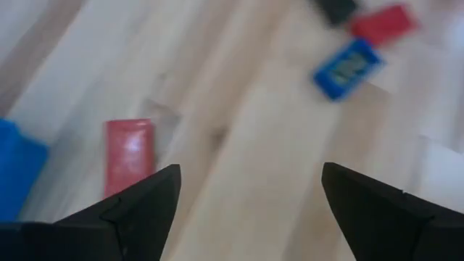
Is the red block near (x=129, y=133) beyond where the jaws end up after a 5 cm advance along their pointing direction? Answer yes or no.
yes
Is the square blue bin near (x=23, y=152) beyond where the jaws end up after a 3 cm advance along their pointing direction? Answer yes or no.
yes
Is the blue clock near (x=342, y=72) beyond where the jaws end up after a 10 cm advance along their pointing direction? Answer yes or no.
yes
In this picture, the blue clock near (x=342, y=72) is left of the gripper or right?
The blue clock near (x=342, y=72) is positioned to the gripper's right.
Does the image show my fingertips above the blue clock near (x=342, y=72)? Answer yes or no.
No.
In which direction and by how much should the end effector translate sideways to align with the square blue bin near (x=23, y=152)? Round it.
In the left-right direction, the square blue bin near (x=23, y=152) is displaced from the claw by 16 cm left.
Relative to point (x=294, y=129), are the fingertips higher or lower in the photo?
In the photo, the fingertips appear lower than point (x=294, y=129).
